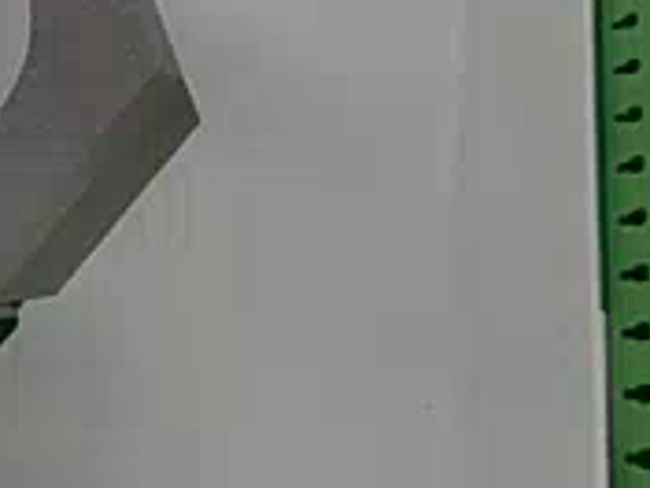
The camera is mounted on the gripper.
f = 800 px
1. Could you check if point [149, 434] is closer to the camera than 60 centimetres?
Yep.
